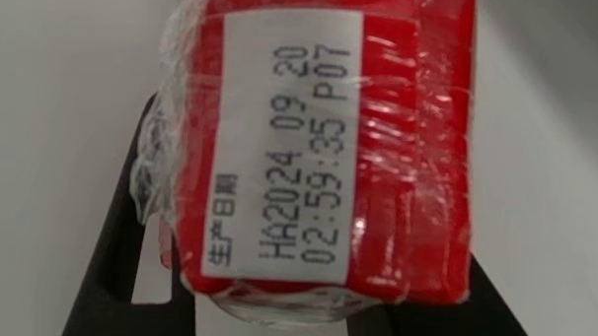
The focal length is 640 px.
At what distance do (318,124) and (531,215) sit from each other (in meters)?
0.121

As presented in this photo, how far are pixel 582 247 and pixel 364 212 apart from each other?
4.91 inches

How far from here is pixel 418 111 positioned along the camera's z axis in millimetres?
68

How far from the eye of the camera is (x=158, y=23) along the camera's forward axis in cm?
17.0

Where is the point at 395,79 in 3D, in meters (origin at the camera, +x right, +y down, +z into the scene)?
(0.010, -0.009, 0.068)

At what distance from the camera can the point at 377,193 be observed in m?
0.066

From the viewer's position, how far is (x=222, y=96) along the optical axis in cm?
6.7

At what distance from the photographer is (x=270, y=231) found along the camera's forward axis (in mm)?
65

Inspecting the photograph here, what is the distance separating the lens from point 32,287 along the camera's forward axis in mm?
146

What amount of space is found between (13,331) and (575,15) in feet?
0.569

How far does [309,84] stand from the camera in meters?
0.067

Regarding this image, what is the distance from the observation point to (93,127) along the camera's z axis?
0.520ft

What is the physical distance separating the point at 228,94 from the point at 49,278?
10.1cm

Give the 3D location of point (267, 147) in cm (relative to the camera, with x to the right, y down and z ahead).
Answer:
(-0.3, -0.2, 6.6)

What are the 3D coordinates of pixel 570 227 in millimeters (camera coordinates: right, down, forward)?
(68, 15, 172)

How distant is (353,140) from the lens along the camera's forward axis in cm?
6.6
